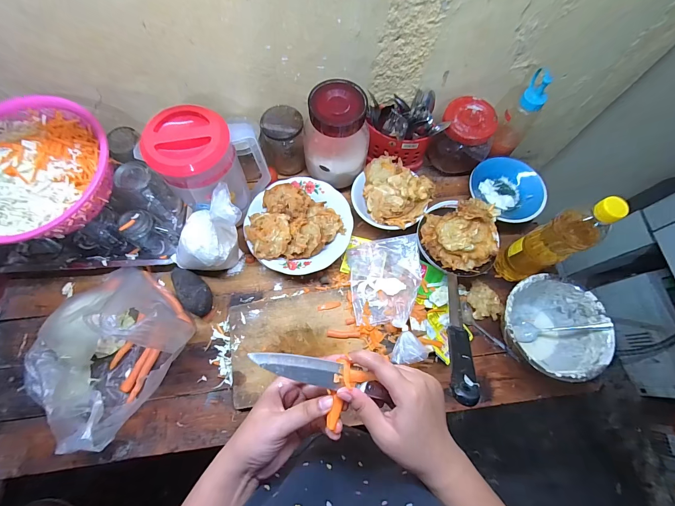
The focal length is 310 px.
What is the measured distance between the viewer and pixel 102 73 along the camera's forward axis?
21.07 inches

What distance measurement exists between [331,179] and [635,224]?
1.15 meters

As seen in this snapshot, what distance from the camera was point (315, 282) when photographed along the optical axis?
624 mm

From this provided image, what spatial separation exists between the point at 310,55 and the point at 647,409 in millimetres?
1787

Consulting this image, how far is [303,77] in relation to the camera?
572 millimetres

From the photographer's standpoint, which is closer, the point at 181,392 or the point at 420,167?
the point at 181,392

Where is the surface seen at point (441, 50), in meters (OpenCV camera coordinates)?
(0.183, -0.358, 0.545)

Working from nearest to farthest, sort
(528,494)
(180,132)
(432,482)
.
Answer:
(432,482)
(180,132)
(528,494)

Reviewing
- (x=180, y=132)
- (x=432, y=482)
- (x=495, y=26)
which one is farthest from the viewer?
(x=495, y=26)

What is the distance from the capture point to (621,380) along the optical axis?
1339mm

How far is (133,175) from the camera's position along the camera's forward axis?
1.891ft

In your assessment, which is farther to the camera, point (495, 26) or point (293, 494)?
point (495, 26)

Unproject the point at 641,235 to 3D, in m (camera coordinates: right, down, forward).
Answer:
(1.054, -0.062, 1.070)

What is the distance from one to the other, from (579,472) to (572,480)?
0.140ft

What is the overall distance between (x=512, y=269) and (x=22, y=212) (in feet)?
2.84

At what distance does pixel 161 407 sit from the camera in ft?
1.72

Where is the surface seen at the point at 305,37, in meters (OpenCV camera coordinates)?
(-0.052, -0.352, 0.504)

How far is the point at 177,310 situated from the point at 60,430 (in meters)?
0.22

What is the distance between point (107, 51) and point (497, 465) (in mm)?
1665

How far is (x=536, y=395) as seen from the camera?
1.838 ft

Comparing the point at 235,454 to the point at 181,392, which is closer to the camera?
the point at 235,454

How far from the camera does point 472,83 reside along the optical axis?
2.020ft

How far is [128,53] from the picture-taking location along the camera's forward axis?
514 millimetres
